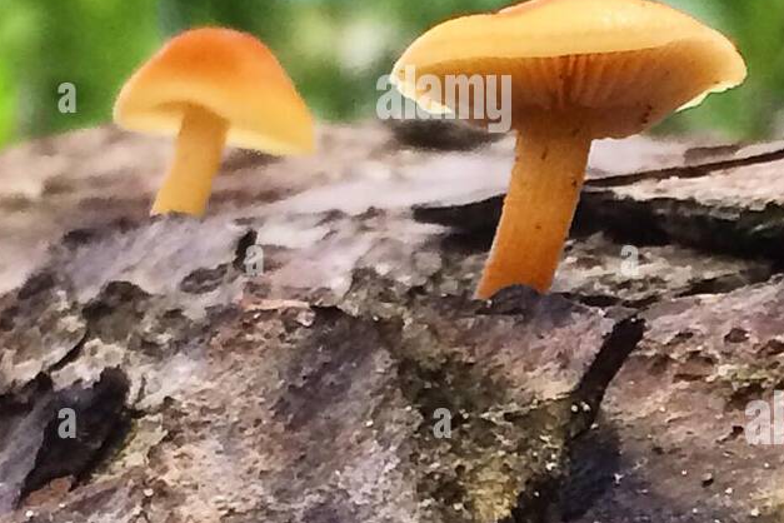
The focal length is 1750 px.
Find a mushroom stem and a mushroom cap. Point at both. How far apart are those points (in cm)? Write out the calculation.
Mushroom stem: pixel (538, 209), depth ≈ 13.0 cm
Mushroom cap: pixel (574, 60), depth ≈ 12.3 cm
Offset across the image ≈ 1.1 cm
Depth offset = 13.0 - 12.3 = 0.7 cm
Distance = √(offset across the image² + depth offset²) = √(1.1² + 0.7²) = 1.3 cm
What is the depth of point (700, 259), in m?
0.130
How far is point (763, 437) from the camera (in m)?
0.119
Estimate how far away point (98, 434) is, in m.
0.126
